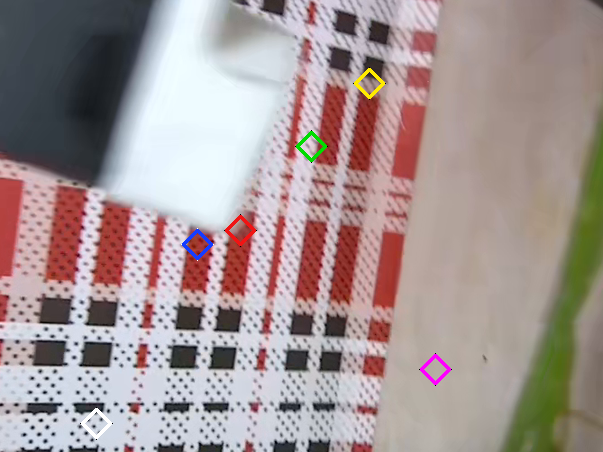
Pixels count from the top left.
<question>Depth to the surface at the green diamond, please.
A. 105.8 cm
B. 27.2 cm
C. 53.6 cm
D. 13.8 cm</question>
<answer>C</answer>
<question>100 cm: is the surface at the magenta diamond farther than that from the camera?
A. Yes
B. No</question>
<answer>B</answer>
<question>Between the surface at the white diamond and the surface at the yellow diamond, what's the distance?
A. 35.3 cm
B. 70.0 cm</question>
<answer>A</answer>
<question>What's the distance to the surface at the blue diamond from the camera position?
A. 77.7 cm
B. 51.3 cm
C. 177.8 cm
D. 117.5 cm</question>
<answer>B</answer>
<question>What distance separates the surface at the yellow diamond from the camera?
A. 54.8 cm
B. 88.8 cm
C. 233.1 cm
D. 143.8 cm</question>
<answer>A</answer>
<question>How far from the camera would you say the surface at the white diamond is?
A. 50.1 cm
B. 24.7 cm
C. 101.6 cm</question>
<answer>A</answer>
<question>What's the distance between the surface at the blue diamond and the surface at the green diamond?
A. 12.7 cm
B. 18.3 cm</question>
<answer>A</answer>
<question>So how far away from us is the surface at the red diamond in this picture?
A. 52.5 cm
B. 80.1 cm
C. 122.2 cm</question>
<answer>A</answer>
